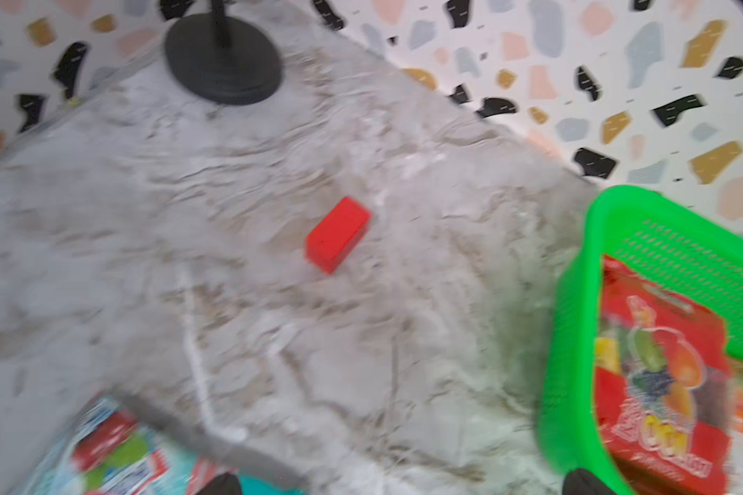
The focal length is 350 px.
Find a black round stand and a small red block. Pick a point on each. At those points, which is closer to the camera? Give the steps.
Black round stand: at (224, 61), depth ≈ 34.5 cm
Small red block: at (339, 231), depth ≈ 29.1 cm
Compare the depths: 29.1 < 34.5
Answer: small red block
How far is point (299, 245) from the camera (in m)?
0.308
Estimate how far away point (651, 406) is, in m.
0.267
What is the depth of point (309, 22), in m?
0.431
